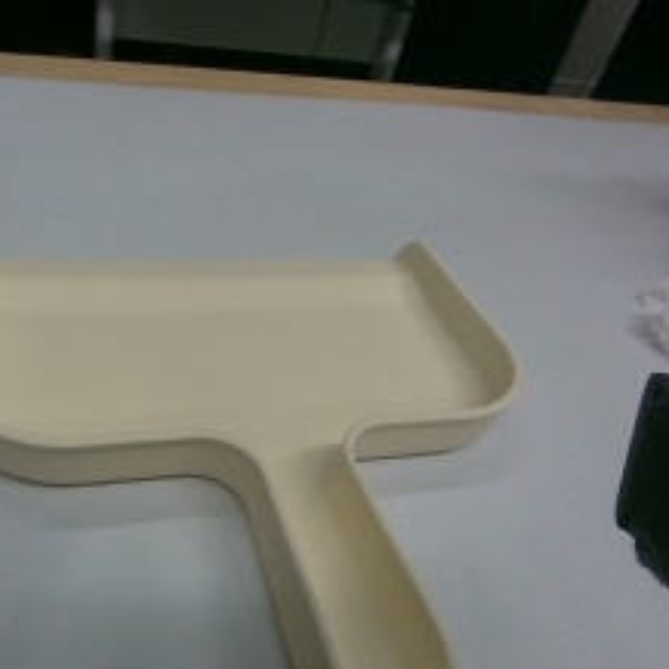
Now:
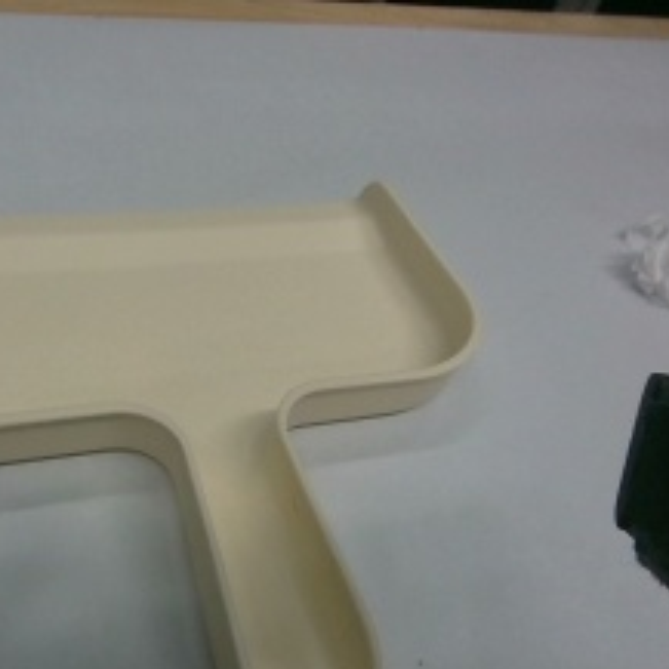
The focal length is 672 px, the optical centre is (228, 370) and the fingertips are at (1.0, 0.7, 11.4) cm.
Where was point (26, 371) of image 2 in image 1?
[103, 400]
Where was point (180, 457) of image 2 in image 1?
[257, 480]
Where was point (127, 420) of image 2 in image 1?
[204, 446]
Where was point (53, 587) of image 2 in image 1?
[138, 604]
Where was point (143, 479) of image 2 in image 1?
[217, 503]
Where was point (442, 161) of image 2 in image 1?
[469, 227]
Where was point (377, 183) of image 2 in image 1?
[415, 243]
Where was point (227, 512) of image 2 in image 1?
[305, 531]
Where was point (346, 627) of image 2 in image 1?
[419, 641]
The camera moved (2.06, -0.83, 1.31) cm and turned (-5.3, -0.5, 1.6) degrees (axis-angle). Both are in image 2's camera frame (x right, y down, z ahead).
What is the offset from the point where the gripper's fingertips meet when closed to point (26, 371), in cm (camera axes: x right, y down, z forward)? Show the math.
Match in image 1: (103, 400)
Lens distortion: small
With the camera's turn undone = (103, 400) rotated by (5.3, 0.5, -1.6) degrees = (109, 341)
Parallax in x = 109 − 26 = 83 px
Pixels from centre = 109 − 228 = -119 px
Depth = (focal length × move right − pixels from centre × move ahead) / parallax = (672 × 2.06 − (-119) × 1.31) / 83 = (1384.32 − (-155.89)) / 83 = 1540.21 / 83 = 18.6 cm
Right of the camera = (x − centre x) × depth / focal length = (26 − 228) × 18.6 / 672 = -5.6 cm
Down from the camera = (y − centre y) × depth / focal length = (371 − 370) × 18.6 / 672 = 0.0 cm
From the fingertips = (right, down, depth) − fingertips = (-5.6, 0.0, 18.6) − (1.0, 0.7, 11.4) = (-6.6, -0.7, 7.2) cm
Is that point where the fingertips would close? no
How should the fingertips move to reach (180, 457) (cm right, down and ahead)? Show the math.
Match in image 1: (257, 480)
Lens distortion: small
With the camera's turn undone = (257, 480) rotated by (5.3, 0.5, -1.6) degrees = (265, 416)
Parallax in x = 265 − 180 = 85 px
Pixels from centre = 265 − 228 = 37 px
Depth = (focal length × move right − pixels from centre × move ahead) / parallax = (672 × 2.06 − 37 × 1.31) / 85 = (1384.32 − 48.47) / 85 = 1335.85 / 85 = 15.7 cm
Right of the camera = (x − centre x) × depth / focal length = (180 − 228) × 15.7 / 672 = -1.1 cm
Down from the camera = (y − centre y) × depth / focal length = (457 − 370) × 15.7 / 672 = 2.0 cm
From the fingertips = (right, down, depth) − fingertips = (-1.1, 2.0, 15.7) − (1.0, 0.7, 11.4) = (-2.1, 1.3, 4.3) cm
Is that point where the fingertips would close? no
